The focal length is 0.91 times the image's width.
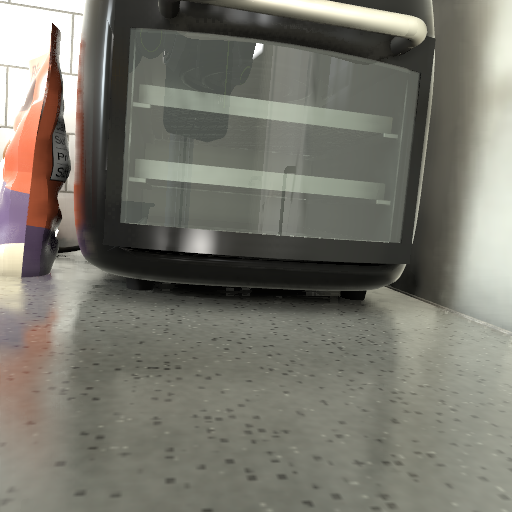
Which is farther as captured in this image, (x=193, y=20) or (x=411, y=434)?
(x=193, y=20)

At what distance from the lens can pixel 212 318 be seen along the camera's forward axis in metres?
0.307

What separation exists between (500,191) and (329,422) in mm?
267

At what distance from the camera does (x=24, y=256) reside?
15.51 inches

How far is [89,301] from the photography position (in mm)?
327

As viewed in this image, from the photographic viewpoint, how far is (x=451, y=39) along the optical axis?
1.403ft

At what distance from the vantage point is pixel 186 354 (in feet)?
0.755

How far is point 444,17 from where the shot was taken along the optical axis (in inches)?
17.35

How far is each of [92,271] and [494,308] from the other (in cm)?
35.5

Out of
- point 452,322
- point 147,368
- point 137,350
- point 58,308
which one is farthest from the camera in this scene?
point 452,322

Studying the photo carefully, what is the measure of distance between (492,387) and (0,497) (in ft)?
0.665

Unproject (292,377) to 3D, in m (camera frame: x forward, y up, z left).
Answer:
(0.210, -0.055, -0.016)

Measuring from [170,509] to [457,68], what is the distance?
42.8 cm

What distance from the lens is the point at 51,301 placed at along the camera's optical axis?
0.317 m

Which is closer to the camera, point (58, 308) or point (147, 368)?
point (147, 368)

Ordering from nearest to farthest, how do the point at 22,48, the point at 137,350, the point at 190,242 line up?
the point at 137,350 → the point at 190,242 → the point at 22,48

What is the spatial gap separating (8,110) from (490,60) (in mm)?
552

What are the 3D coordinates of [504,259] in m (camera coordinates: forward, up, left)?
(0.345, -0.003, -0.183)

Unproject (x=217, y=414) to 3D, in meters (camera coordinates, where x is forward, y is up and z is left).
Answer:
(0.167, -0.057, 0.014)

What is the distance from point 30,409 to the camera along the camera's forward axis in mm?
159

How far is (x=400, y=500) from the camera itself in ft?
0.409
